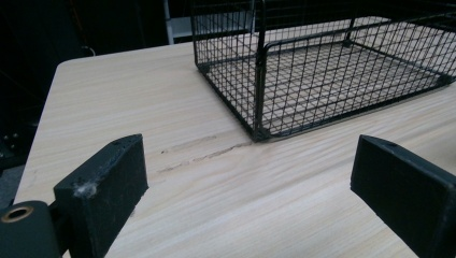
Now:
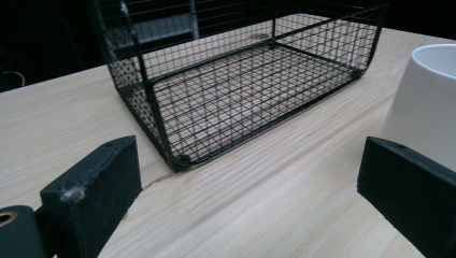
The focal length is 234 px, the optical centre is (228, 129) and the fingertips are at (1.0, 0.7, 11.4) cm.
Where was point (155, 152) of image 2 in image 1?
[235, 121]
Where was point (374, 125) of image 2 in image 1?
out of view
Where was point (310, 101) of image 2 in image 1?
[392, 99]
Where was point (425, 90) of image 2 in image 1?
out of view
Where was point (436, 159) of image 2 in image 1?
out of view
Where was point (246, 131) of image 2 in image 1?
[326, 116]
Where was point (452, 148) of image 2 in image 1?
out of view
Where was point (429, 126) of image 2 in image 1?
out of view
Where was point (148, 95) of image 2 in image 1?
[260, 58]
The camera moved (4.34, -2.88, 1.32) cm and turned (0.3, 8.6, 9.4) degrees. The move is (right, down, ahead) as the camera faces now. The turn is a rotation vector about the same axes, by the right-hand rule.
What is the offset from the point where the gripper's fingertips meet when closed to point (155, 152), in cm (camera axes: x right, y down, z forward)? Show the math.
Match in image 1: (235, 121)
Lens distortion: small
Corrected for the turn = (235, 121) rotated by (-0.3, -8.6, -9.4) degrees = (199, 124)
Parallax in x = 199 - 155 = 44 px
Pixels from centre = 199 - 228 = -29 px
Depth = (focal length × move right - pixels from centre × move ahead) / parallax = (234 × 4.34 - (-29) × 1.32) / 44 = (1015.56 - (-38.28)) / 44 = 1053.84 / 44 = 24.0 cm
Right of the camera = (x - centre x) × depth / focal length = (155 - 228) × 24.0 / 234 = -7.5 cm
Down from the camera = (y - centre y) × depth / focal length = (152 - 129) × 24.0 / 234 = 2.4 cm
Offset = (right, down, depth) - fingertips = (-7.5, 2.4, 24.0) - (1.0, 0.7, 11.4) = (-8.5, 1.7, 12.6) cm
Between the fingers? no
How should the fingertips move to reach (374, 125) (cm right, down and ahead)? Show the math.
Match in image 1: out of view, so can't triangulate
Depth by eye ≈ 26.2 cm
Right of the camera ≈ 16.6 cm
Down from the camera ≈ -0.5 cm
Offset = (right, down, depth) - fingertips = (16.6, -0.5, 26.2) - (1.0, 0.7, 11.4) = (15.6, -1.2, 14.8) cm
Between the fingers? no
